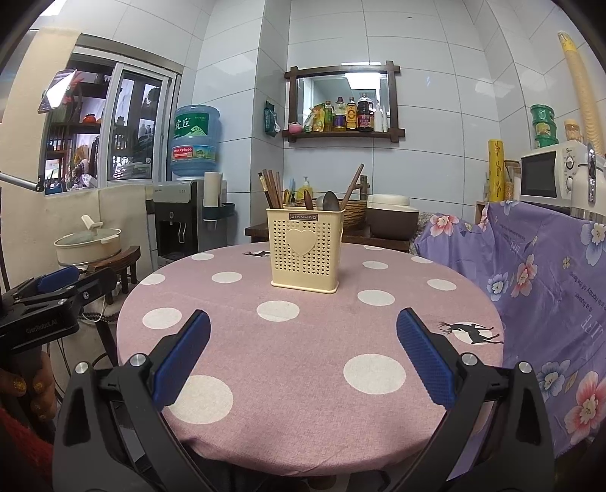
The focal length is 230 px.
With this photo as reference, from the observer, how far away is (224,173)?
121.6 centimetres

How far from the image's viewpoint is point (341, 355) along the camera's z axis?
258mm

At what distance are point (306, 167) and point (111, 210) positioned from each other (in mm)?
1190

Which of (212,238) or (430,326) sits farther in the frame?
(212,238)

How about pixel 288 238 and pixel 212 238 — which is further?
pixel 212 238

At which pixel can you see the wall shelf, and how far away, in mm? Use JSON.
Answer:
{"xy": [343, 134], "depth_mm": 1264}

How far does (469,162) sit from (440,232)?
69.9 cm

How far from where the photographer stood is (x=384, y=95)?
1.196m

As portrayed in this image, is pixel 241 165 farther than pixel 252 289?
Yes

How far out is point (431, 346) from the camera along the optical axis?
0.076 metres

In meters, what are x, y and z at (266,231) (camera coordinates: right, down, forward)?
(-0.180, -0.066, 1.126)

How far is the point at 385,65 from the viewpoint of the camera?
42.91 inches

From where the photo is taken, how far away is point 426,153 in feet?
3.922

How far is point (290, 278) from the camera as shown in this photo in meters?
0.455

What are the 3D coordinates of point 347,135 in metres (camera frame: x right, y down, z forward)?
(0.269, -0.664, 1.296)

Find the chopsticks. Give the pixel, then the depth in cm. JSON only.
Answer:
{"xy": [272, 189], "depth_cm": 47.2}

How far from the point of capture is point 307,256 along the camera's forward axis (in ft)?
1.418

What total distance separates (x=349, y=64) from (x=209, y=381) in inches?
68.30

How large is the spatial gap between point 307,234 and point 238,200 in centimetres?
90.6
